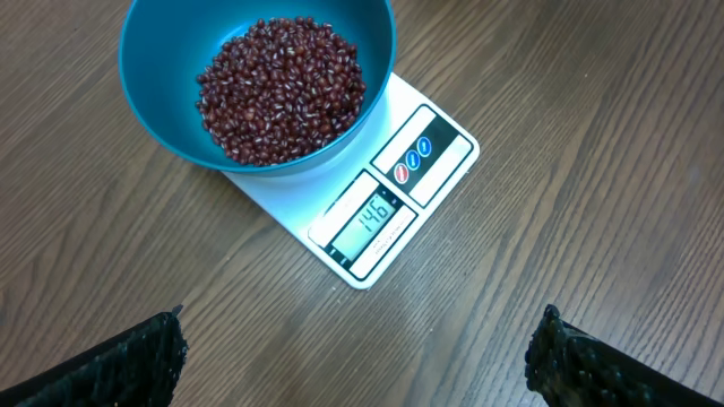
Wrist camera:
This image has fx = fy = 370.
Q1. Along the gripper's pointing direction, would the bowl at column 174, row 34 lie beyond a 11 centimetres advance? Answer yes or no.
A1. yes

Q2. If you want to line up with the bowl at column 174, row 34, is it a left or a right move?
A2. left

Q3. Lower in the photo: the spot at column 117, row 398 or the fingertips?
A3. the spot at column 117, row 398

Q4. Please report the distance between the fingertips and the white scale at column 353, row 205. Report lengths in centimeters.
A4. roughly 18.8 centimetres

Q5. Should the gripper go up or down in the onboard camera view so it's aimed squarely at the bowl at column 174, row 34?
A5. up

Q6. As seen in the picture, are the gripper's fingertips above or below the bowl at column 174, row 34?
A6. below

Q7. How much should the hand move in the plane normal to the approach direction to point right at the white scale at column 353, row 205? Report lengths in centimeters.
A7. left by 0.7 centimetres, down by 5.2 centimetres

